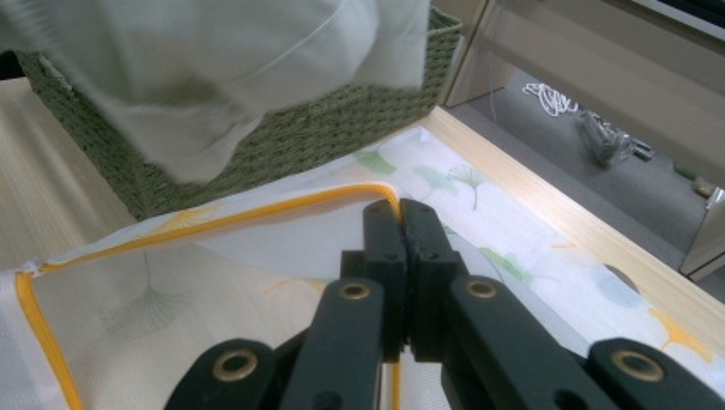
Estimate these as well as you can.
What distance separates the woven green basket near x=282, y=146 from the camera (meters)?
I'd estimate 0.320 meters.
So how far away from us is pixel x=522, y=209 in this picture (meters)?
It's roughly 0.406 meters from the lens.
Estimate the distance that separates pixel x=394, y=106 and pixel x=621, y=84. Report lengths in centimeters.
Straight line: 129.5 centimeters.
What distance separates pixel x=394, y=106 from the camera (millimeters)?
It's 419 millimeters away.
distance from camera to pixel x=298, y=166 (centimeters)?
I'd say 35.4 centimeters.
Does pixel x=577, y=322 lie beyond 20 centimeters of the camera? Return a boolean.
true
